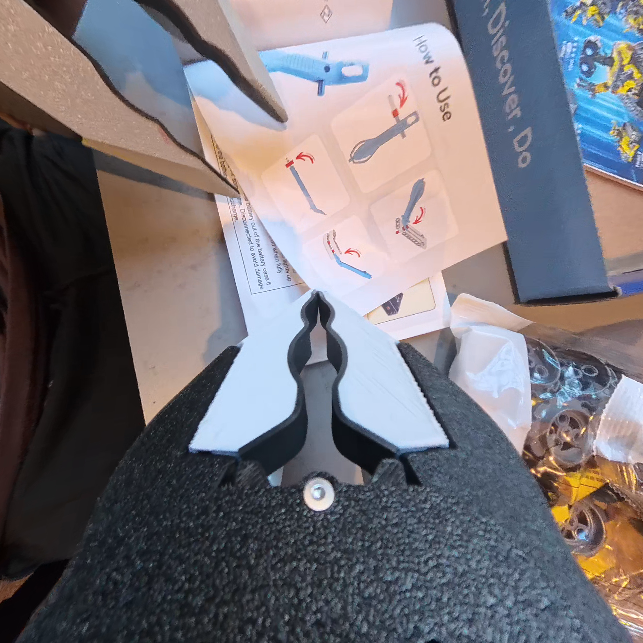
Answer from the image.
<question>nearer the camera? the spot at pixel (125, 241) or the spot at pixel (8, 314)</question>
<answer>spot at pixel (125, 241)</answer>
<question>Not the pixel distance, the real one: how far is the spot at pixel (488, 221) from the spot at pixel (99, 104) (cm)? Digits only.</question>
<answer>20.5</answer>
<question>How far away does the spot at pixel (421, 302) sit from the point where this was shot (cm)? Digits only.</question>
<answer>18.1</answer>
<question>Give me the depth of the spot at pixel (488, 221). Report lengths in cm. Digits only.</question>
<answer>17.5</answer>
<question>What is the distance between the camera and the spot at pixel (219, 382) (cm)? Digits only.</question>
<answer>8.1</answer>
